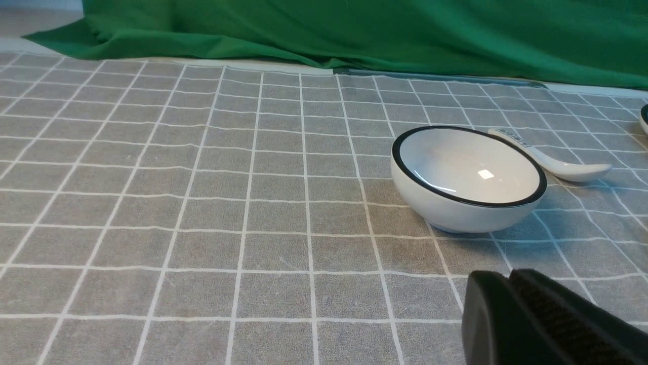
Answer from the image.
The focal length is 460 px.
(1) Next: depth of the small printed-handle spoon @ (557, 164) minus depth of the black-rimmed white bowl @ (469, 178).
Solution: By about 64 millimetres.
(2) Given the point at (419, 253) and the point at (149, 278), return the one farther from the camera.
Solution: Probably the point at (419, 253).
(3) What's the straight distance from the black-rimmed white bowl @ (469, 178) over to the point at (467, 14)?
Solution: Just about 322 millimetres.
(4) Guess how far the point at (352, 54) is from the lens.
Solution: 614 millimetres from the camera.
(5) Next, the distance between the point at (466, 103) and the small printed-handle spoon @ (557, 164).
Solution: ~153 millimetres
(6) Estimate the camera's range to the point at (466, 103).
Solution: Around 558 millimetres.
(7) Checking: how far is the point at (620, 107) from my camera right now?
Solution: Approximately 606 millimetres.
